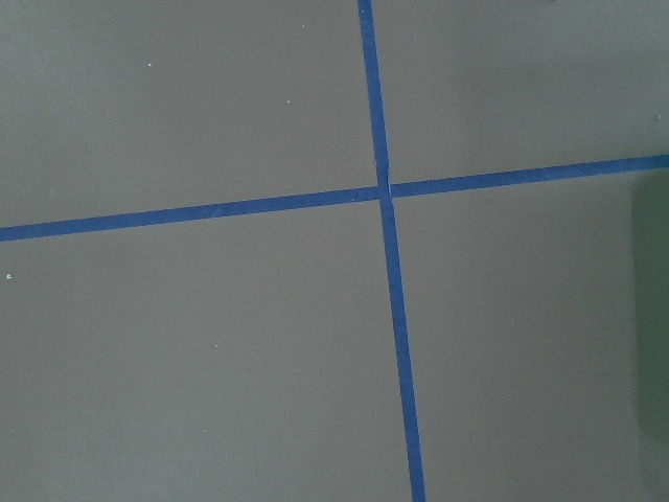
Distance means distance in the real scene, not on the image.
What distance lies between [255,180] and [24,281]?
7.54 inches

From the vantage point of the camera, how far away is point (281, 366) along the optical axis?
14.46 inches

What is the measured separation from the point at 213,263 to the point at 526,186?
0.241 metres

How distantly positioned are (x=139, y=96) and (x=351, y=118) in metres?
0.159

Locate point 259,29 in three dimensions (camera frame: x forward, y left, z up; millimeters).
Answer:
(360, 55, 166)

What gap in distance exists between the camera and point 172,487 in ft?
1.214

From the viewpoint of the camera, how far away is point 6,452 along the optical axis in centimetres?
37.0

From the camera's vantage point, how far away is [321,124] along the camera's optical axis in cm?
36.2

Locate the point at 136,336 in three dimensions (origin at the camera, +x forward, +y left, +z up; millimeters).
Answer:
(367, 150, -63)

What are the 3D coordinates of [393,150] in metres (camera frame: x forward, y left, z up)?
(0.362, -0.044, 0.077)

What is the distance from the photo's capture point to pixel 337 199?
1.191 ft

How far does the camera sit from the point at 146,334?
0.367 metres

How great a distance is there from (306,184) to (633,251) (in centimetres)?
25.0

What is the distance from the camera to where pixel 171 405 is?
36.9 cm

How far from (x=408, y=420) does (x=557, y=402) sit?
114mm

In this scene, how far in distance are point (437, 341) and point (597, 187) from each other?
16.5 centimetres

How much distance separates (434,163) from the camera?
0.362 metres

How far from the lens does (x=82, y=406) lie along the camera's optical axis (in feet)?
1.211
